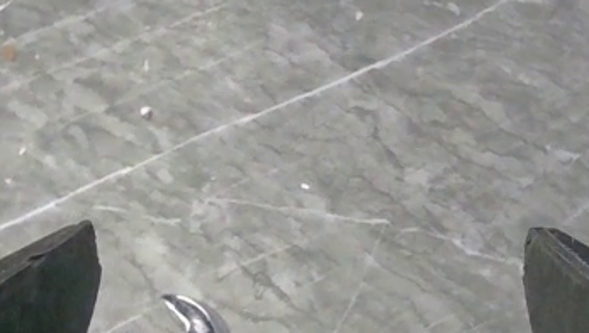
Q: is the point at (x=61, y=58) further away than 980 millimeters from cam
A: No.
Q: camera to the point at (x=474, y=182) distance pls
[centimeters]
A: About 37.5 centimeters from the camera.
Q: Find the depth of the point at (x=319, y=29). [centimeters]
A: The point at (x=319, y=29) sits about 41.9 centimeters away.
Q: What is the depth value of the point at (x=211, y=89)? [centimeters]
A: It's about 40.9 centimeters away.
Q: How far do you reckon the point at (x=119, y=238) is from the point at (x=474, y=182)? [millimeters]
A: ~183 millimeters
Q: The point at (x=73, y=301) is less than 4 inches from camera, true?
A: No.
